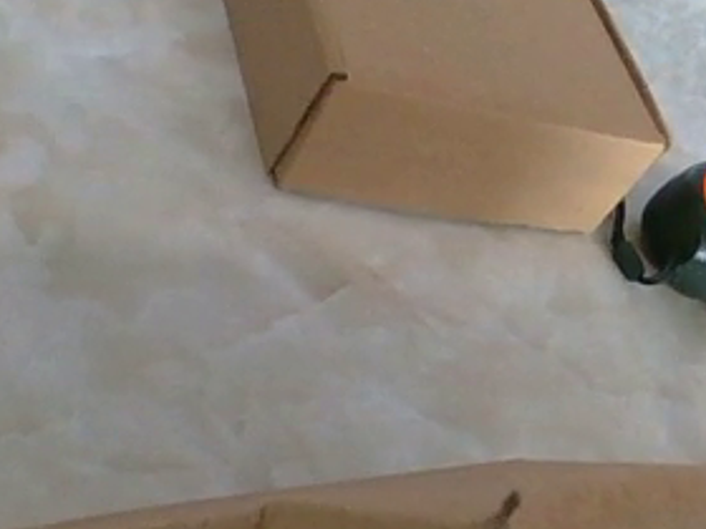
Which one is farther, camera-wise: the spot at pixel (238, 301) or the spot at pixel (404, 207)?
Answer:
the spot at pixel (404, 207)
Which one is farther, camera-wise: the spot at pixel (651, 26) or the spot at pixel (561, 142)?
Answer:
the spot at pixel (651, 26)
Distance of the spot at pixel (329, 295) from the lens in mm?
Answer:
331 mm
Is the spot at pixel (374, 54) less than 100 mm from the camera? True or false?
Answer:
false
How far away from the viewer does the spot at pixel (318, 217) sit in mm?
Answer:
350 mm
